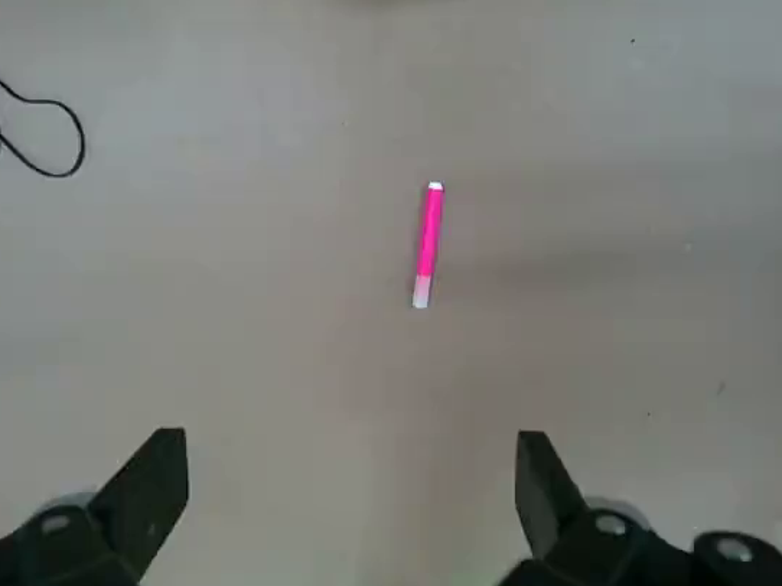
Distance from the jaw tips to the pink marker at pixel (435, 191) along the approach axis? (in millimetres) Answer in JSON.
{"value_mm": 422}
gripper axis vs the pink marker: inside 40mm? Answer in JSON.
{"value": false}
